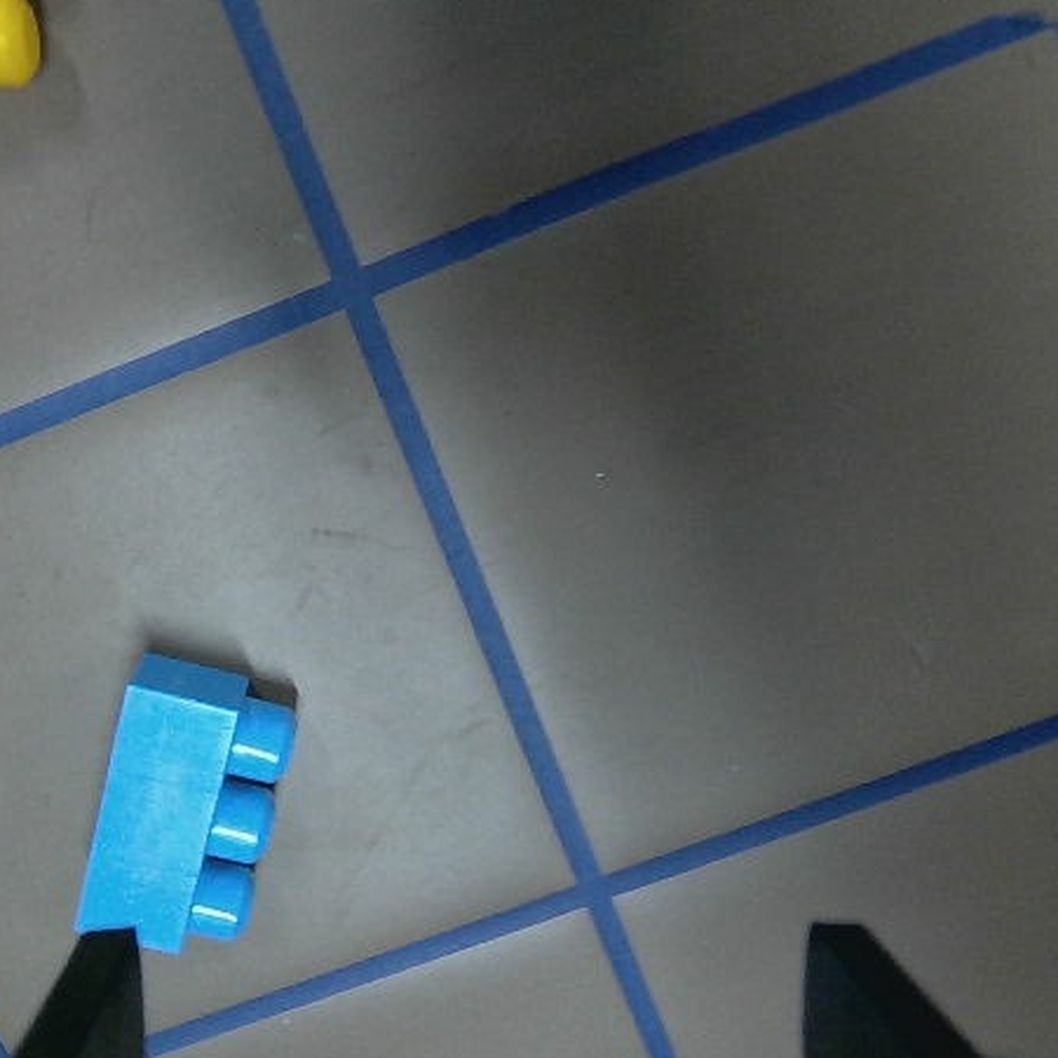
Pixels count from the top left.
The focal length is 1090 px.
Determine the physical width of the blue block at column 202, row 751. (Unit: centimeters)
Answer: 5.6 centimeters
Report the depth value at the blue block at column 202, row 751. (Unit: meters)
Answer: 0.353 meters
